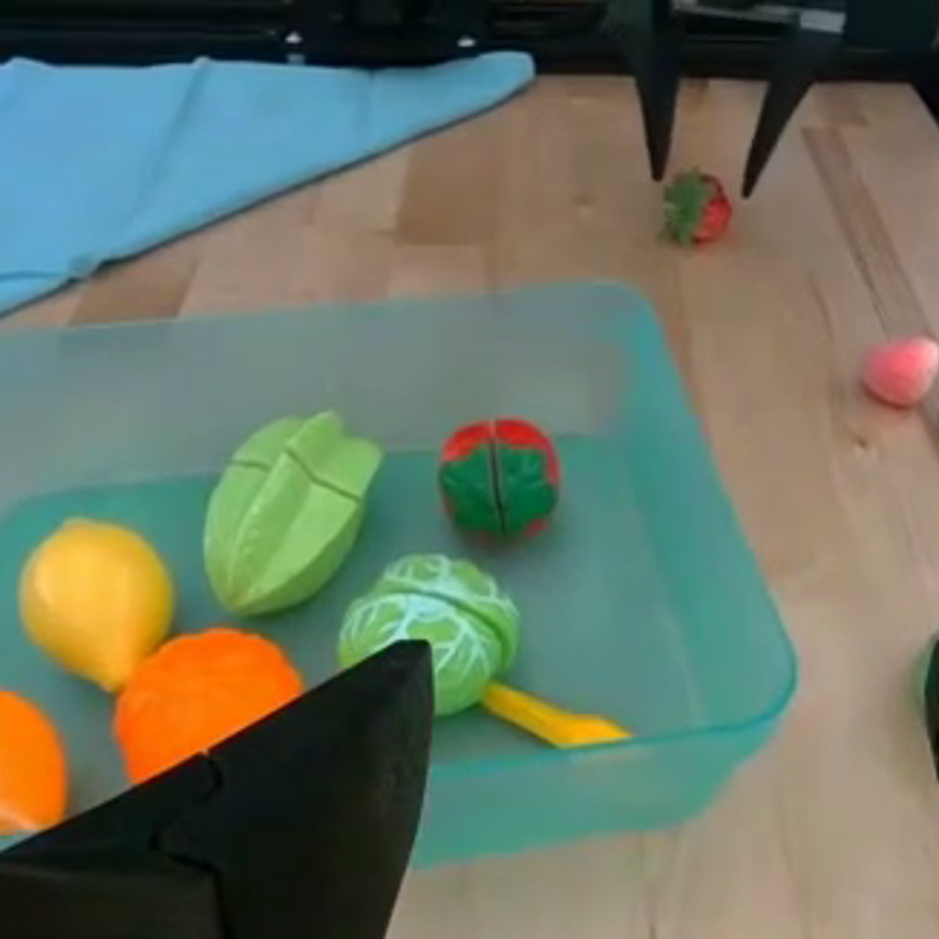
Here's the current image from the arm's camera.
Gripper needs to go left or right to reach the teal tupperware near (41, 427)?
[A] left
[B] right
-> A
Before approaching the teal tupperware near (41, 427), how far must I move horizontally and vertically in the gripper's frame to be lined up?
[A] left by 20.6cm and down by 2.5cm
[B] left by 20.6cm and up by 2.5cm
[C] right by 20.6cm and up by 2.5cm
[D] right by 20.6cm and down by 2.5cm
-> A
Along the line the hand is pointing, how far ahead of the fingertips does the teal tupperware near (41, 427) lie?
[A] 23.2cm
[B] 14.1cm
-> A
